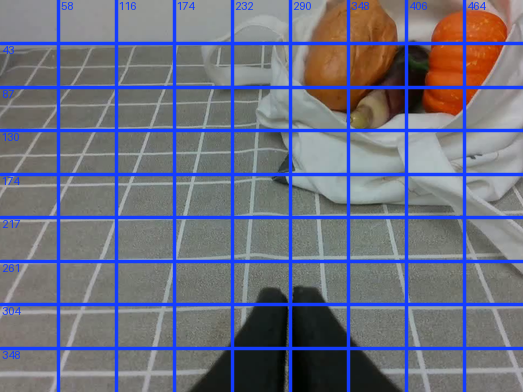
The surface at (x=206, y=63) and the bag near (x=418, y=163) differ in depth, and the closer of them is the bag near (x=418, y=163).
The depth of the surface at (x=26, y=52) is 57.3 cm.
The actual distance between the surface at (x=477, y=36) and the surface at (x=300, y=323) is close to 32.1 cm.
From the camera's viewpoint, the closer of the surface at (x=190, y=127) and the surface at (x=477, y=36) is the surface at (x=477, y=36).
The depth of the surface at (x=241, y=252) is 32.2 cm.
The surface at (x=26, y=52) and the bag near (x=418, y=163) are 47.7 cm apart.
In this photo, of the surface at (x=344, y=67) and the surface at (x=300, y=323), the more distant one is the surface at (x=344, y=67).
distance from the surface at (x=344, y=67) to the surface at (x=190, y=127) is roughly 15.1 cm
